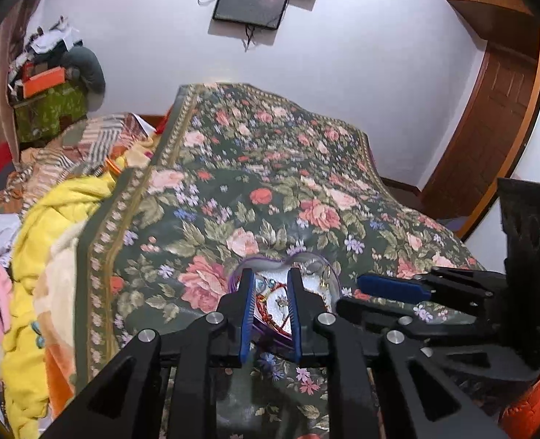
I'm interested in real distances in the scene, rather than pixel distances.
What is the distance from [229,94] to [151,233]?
579mm

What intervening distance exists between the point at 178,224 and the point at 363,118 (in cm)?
174.0

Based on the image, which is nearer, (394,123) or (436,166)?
(394,123)

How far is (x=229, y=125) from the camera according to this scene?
22.72 inches

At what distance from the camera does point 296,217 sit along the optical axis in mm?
265

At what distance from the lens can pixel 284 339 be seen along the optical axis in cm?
14.8

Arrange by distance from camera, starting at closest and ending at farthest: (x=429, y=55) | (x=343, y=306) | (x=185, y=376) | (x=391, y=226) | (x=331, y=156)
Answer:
(x=185, y=376) < (x=343, y=306) < (x=391, y=226) < (x=331, y=156) < (x=429, y=55)

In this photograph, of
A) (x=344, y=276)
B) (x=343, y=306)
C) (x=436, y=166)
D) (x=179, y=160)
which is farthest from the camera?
(x=436, y=166)

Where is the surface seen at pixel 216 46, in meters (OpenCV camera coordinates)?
(-0.330, -1.059, 1.051)

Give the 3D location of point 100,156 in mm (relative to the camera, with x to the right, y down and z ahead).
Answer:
(-604, -222, 610)

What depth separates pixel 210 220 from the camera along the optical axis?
0.252 m

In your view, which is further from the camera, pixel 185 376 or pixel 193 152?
pixel 193 152

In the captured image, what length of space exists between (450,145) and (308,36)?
168.5 centimetres

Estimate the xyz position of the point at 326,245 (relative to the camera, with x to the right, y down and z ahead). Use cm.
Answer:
(6.5, 3.0, 25.2)

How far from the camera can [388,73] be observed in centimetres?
125.7

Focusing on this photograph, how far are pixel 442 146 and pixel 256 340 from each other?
8.223 ft

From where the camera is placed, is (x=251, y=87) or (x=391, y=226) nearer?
(x=391, y=226)

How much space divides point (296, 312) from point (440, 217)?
7.586 ft

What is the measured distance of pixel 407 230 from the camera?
316 millimetres

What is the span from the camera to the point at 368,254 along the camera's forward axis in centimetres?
25.8

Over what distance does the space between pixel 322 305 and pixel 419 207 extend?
235.5 centimetres

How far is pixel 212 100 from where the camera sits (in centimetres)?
57.0

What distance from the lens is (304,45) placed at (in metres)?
1.115
